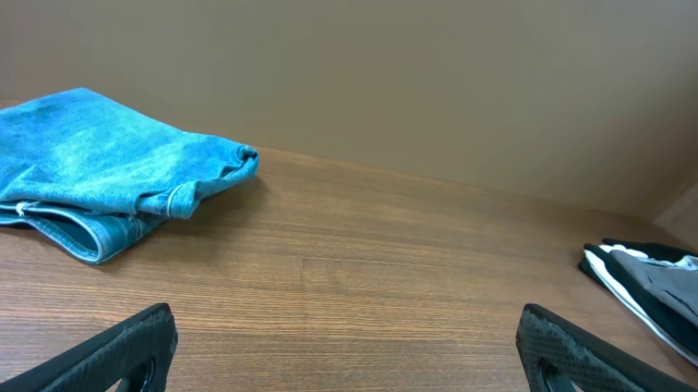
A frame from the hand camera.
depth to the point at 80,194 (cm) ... 28.5
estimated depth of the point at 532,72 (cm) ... 60.7
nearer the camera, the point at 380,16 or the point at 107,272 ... point at 107,272
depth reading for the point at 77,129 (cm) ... 39.1
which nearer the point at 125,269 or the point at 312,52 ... point at 125,269
